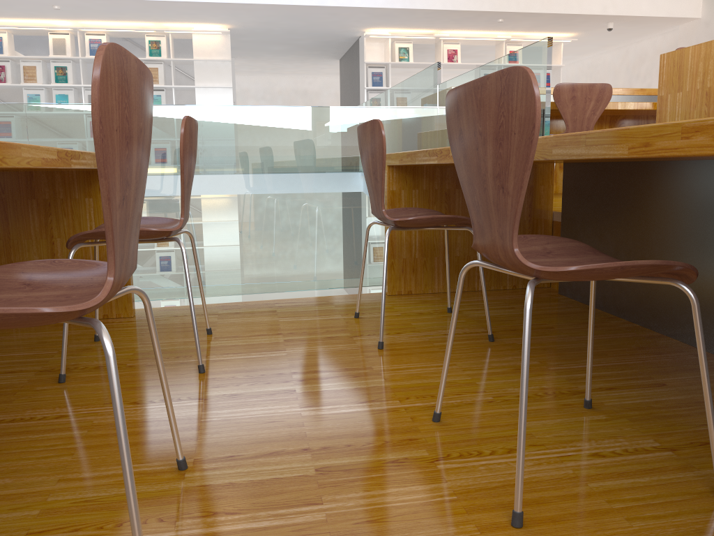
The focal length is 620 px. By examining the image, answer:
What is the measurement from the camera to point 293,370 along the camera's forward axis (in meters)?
1.70

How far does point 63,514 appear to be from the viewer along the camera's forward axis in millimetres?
1006

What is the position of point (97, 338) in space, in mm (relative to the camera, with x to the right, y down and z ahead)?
(-849, 231, 2022)

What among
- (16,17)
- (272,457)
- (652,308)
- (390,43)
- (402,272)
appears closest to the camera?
(272,457)

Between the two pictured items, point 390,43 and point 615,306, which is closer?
point 615,306

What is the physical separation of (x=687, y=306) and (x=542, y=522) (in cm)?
121

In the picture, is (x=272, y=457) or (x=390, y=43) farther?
(x=390, y=43)

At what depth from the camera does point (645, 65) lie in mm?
8997

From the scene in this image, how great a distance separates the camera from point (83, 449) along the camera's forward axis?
1237 mm

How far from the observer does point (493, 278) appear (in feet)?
9.05

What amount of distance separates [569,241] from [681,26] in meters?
8.34

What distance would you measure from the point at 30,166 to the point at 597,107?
3.40 metres

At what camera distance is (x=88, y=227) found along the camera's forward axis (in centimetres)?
227

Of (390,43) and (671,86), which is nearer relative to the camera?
(671,86)

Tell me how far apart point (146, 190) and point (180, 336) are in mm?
670

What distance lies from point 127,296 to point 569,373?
5.24 ft

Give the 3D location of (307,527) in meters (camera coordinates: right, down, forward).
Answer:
(-0.08, 0.40, 0.96)

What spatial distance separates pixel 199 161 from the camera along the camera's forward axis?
245cm

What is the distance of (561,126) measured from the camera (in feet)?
14.7

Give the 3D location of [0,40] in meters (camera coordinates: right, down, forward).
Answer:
(-4.28, -2.72, 7.42)

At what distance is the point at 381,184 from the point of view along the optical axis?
191cm

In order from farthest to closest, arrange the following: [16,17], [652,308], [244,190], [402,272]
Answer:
[16,17]
[402,272]
[244,190]
[652,308]

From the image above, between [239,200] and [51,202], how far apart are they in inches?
27.0
